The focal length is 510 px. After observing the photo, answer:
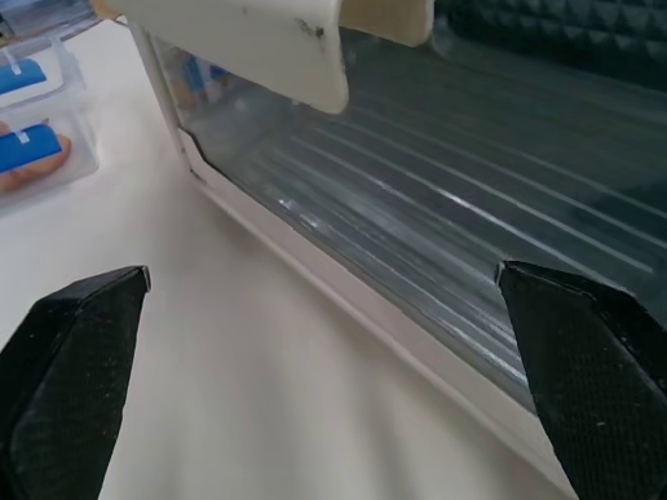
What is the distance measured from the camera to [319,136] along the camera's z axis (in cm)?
30.4

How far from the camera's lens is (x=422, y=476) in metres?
0.182

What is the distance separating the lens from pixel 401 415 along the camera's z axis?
0.652 ft

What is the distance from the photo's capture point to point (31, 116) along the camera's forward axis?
325mm

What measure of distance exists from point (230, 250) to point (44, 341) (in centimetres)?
22.2

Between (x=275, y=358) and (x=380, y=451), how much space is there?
0.062 meters

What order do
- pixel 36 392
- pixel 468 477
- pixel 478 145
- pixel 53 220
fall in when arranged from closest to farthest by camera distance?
pixel 36 392
pixel 468 477
pixel 478 145
pixel 53 220

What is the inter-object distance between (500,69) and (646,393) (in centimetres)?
29.5

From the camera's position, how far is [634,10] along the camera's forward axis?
26.7cm

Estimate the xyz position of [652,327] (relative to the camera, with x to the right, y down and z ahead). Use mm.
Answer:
(43, 11, 72)

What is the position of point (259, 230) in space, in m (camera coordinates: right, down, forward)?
(-0.036, -0.009, 0.246)

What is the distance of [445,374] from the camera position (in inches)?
7.25

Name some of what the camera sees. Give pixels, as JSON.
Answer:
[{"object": "handle", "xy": [252, 5]}]

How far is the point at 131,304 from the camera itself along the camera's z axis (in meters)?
0.092

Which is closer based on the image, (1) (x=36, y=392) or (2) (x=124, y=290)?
(1) (x=36, y=392)

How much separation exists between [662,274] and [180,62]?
0.767 feet

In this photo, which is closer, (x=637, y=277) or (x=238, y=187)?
(x=637, y=277)

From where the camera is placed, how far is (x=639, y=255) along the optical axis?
0.716 feet
